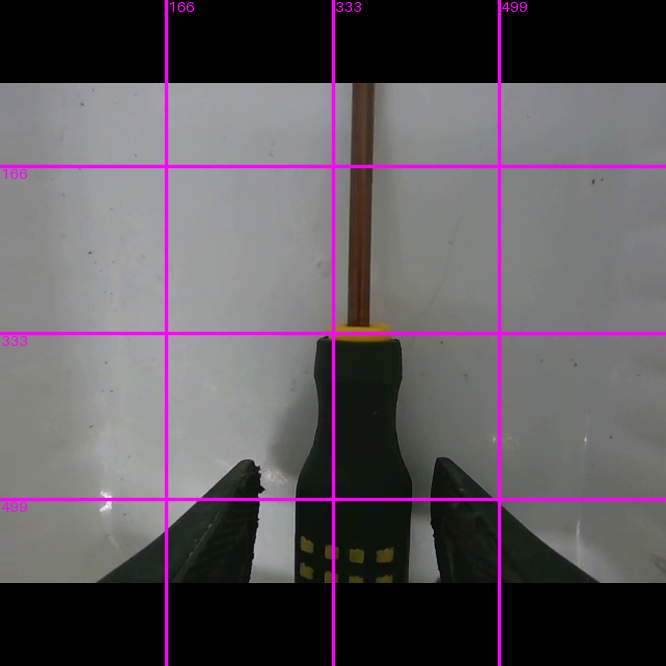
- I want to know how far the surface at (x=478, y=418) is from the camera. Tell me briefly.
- Around 9.9 cm.
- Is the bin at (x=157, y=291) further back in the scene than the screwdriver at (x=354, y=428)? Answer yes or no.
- yes
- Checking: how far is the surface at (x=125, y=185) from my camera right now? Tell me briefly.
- It's 10.3 cm away.
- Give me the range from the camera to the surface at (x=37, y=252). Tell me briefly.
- 10.0 cm.
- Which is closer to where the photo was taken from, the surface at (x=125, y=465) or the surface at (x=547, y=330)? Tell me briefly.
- I'd say the surface at (x=547, y=330).
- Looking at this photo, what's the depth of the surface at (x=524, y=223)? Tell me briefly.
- Around 9.1 cm.
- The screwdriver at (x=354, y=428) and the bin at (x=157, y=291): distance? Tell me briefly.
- Around 6.3 cm, point to point.
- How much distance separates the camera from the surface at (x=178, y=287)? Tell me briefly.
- It's roughly 10.6 cm from the lens.
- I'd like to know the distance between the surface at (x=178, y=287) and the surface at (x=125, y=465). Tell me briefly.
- About 5.4 cm.
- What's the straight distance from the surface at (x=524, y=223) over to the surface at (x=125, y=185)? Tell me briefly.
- My estimate is 9.8 cm.
